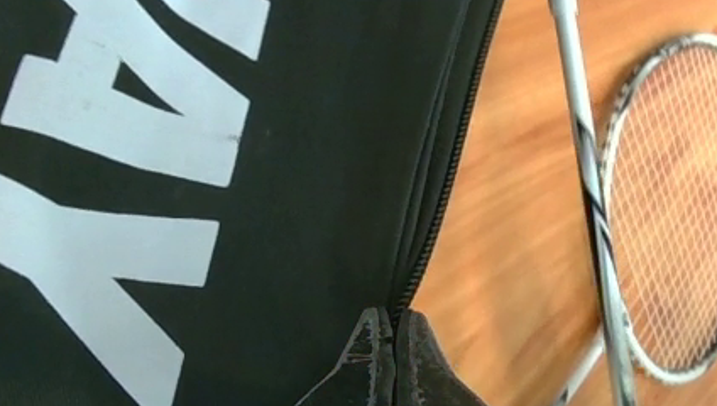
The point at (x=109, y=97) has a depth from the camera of 19.7 cm.
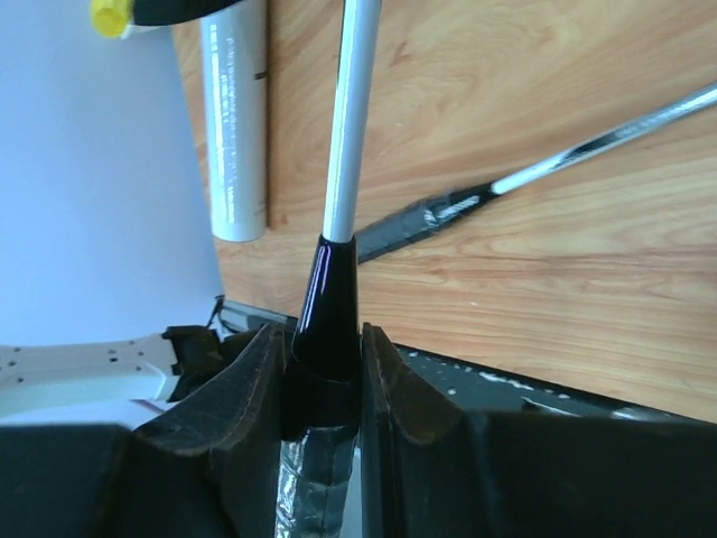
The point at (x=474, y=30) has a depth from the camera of 25.5 cm.
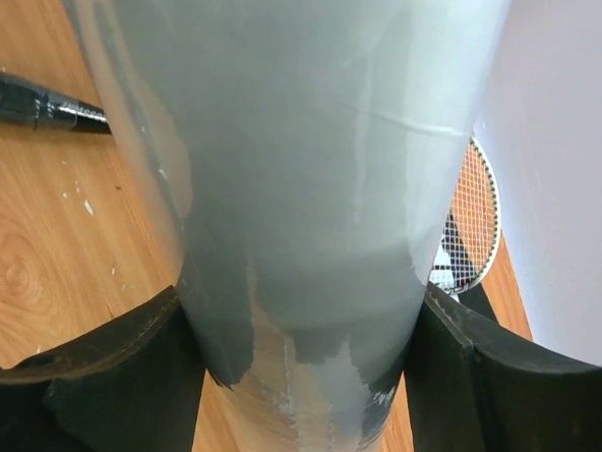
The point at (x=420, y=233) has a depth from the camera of 7.7 cm.
